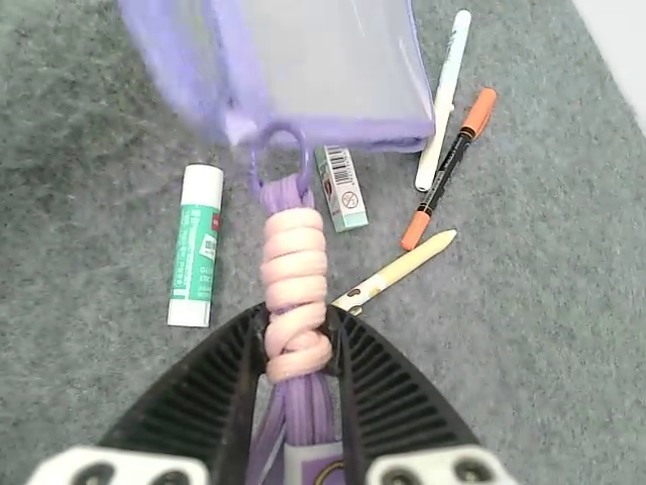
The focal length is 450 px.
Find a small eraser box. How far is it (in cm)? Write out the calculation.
Position in the image: (342, 189)
Edges: (330, 146), (352, 228)
Apparent span = sqrt((352 - 330)^2 + (228 - 146)^2) = 85 px
Actual span ≈ 4.9 cm
Depth = focal length * actual span / apparent span = 450 * 4.9 / 85 = 25.9 cm
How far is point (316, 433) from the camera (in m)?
0.11
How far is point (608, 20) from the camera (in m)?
0.39
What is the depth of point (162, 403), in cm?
8.5
